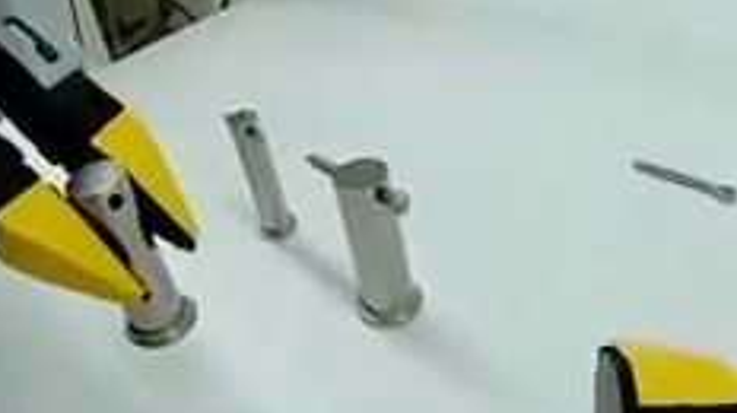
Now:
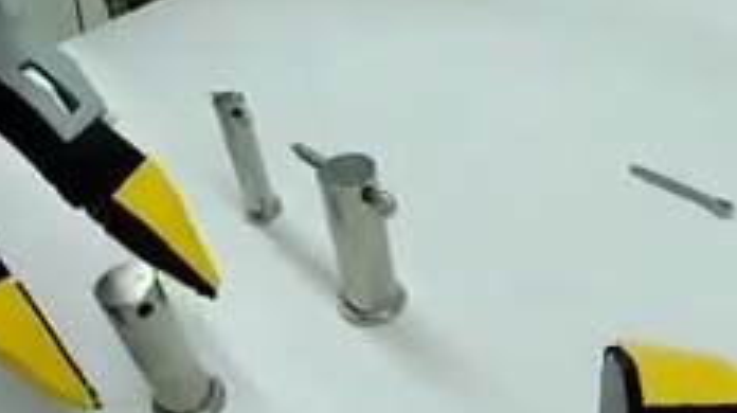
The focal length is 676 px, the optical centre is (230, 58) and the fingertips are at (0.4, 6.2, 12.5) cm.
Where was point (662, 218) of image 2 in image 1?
[665, 208]
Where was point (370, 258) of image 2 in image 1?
[386, 262]
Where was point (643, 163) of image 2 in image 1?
[645, 158]
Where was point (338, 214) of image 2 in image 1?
[352, 218]
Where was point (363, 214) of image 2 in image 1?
[377, 214]
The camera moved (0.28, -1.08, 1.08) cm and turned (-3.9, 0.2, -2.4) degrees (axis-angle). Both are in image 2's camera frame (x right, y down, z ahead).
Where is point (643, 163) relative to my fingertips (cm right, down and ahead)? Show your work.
Match in image 1: (645, 158)
Lens distortion: too large to triangulate
Estimated depth ≈ 25.8 cm
Right of the camera ≈ 18.4 cm
Down from the camera ≈ 4.7 cm
From the fingertips = (right, down, depth) - fingertips = (18.4, 4.7, 25.8) - (0.4, 6.2, 12.5) = (18.0, -1.5, 13.3) cm
Between the fingers? no
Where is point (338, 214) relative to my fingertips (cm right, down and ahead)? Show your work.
Match in image 1: (352, 218)
Lens distortion: small
Corrected for the turn = (352, 218) rotated by (3.9, -0.2, 2.4) degrees = (342, 175)
Disparity in y = 175 - 214 = -39 px
Pixels from centre = 175 - 58 = 117 px
Depth = (focal length × move down - pixels from centre × move ahead) / disparity = (676 × (-1.08) - 117 × 1.08) / (-39) = (-730.08 - 126.36) / (-39) = -856.44 / (-39) = 22.0 cm
Right of the camera ≈ 3.6 cm
Down from the camera ≈ 5.2 cm
From the fingertips = (right, down, depth) - fingertips = (3.6, 5.2, 22.0) - (0.4, 6.2, 12.5) = (3.2, -1.0, 9.5) cm
Between the fingers? no
